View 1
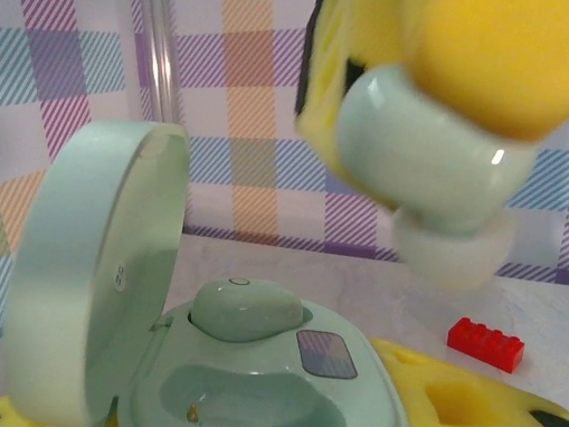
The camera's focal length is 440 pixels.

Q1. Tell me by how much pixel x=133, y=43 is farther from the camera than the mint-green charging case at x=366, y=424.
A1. 653 mm

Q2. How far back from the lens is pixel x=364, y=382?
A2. 67 mm

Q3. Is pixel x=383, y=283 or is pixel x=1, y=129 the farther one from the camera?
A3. pixel x=383, y=283

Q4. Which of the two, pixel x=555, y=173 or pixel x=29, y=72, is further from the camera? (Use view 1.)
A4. pixel x=555, y=173

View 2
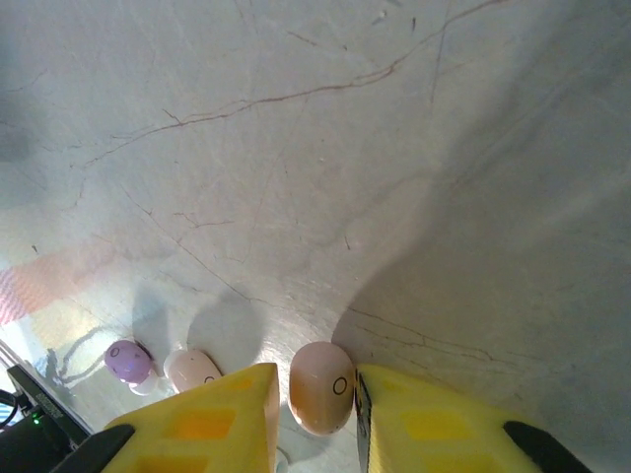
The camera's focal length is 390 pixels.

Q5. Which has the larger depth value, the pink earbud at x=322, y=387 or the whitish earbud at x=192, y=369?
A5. the whitish earbud

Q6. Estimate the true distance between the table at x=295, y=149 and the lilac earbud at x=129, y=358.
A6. 135 mm

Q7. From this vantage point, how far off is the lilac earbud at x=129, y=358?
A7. 167 mm

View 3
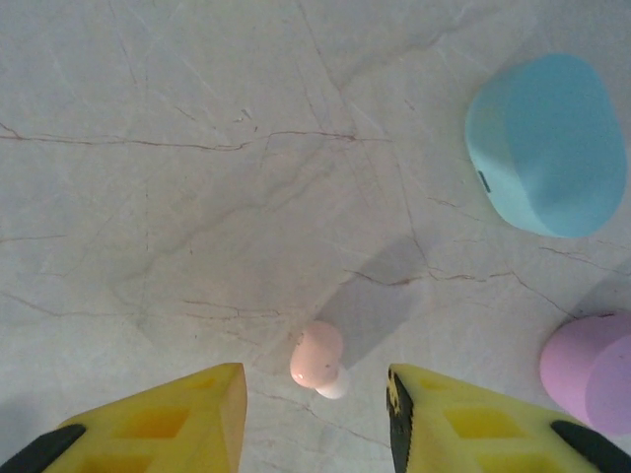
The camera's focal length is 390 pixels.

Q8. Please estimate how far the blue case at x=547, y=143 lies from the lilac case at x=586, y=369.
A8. 83 mm

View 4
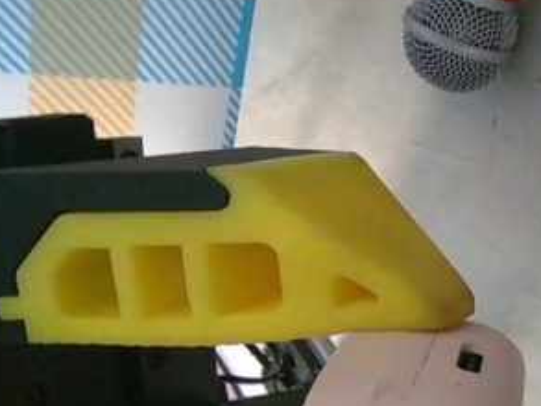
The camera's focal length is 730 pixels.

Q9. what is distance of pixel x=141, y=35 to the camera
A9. 660 mm

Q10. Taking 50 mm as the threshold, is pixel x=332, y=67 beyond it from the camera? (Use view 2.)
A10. yes

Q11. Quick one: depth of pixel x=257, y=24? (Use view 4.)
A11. 613 mm

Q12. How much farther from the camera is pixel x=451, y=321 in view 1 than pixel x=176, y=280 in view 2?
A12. 389 mm

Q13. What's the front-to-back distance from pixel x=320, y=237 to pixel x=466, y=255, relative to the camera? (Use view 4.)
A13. 263 mm

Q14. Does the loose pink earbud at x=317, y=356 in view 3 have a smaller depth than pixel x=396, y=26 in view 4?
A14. yes

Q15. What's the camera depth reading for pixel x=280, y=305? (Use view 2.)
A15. 105 mm

